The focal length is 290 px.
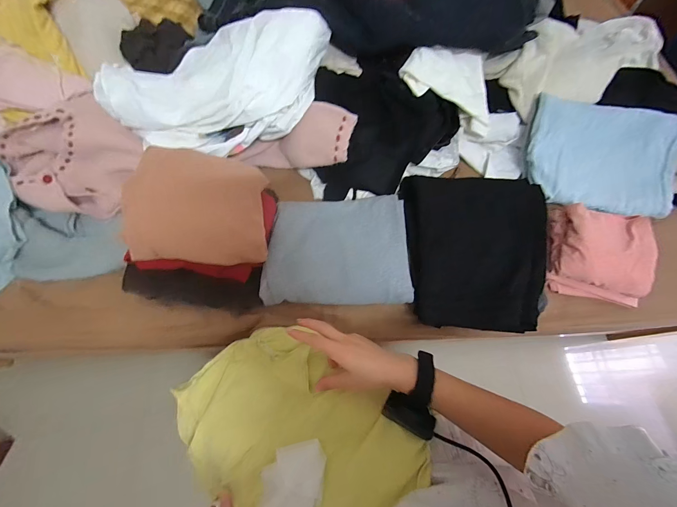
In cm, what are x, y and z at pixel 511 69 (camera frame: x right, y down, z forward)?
(39.9, -42.6, 66.9)

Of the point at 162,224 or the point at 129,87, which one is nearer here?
the point at 162,224

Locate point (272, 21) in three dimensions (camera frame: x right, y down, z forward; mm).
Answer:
(-125, -439, 547)

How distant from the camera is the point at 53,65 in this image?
603 mm

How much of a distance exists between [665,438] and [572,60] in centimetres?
118.5

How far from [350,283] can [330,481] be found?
0.290m

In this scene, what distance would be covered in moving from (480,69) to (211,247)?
0.694 m

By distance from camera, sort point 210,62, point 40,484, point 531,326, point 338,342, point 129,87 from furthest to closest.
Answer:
1. point 40,484
2. point 210,62
3. point 129,87
4. point 531,326
5. point 338,342

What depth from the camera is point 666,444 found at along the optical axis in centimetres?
92.0

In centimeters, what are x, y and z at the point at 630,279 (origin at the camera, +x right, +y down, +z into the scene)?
(52.7, 4.8, 52.2)

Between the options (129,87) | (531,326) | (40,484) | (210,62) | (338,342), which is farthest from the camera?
(40,484)

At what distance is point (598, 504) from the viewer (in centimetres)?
21.0

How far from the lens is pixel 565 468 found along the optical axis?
24.2 centimetres

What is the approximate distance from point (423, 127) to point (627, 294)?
50.8cm

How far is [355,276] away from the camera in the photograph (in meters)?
0.517

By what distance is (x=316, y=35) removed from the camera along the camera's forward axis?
0.571 m

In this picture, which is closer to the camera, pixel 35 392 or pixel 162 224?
pixel 162 224

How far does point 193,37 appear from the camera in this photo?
789 millimetres

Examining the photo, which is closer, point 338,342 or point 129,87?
point 338,342

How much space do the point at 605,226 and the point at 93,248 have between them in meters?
0.994

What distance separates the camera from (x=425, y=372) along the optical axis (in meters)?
0.407

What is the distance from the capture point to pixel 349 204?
0.591 meters

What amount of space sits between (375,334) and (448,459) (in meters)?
0.219
